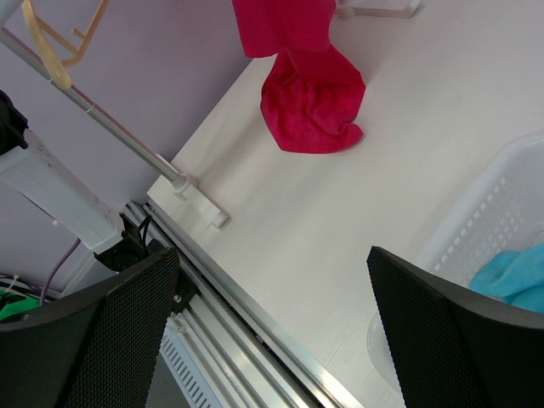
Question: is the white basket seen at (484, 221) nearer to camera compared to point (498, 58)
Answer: yes

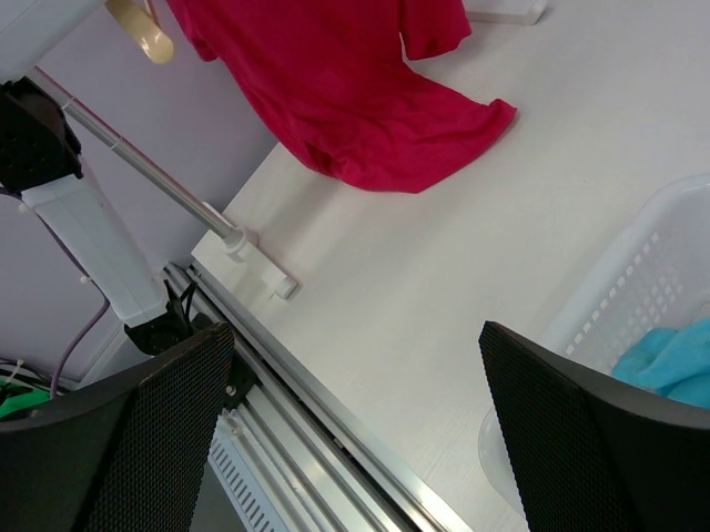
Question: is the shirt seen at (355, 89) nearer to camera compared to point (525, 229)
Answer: no

